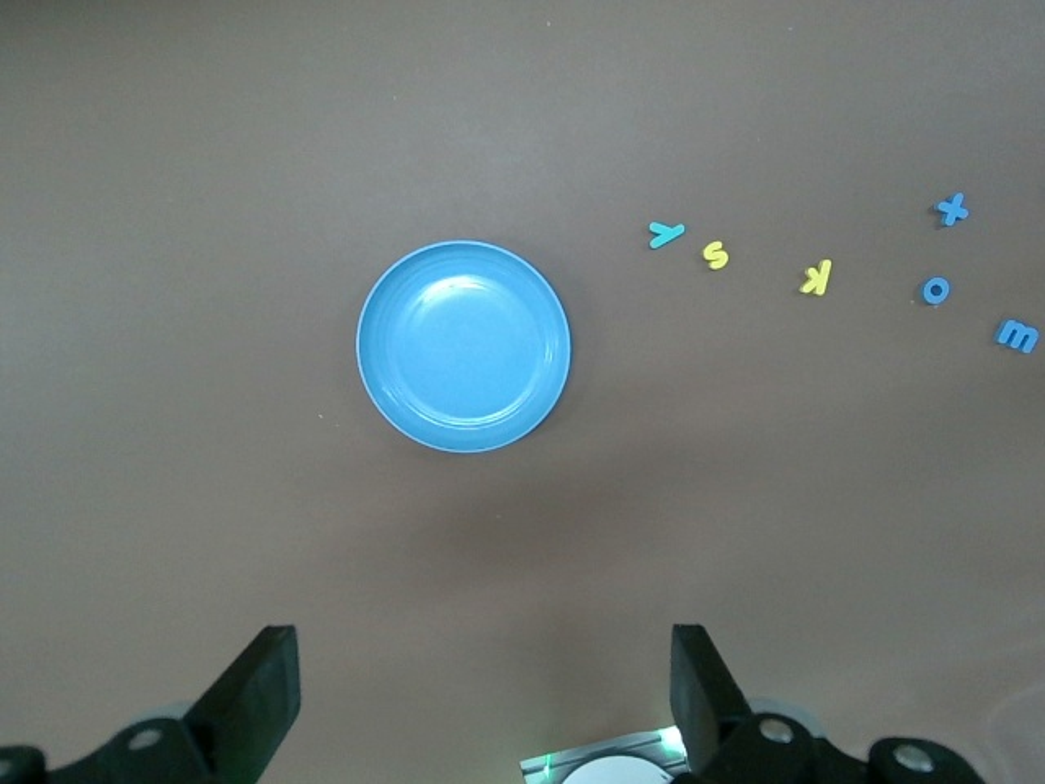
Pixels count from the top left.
For the blue plate near (462,338), the width is 19.7 centimetres.
The z-distance from the camera to the blue plate near (462,338) is 60.1 centimetres.
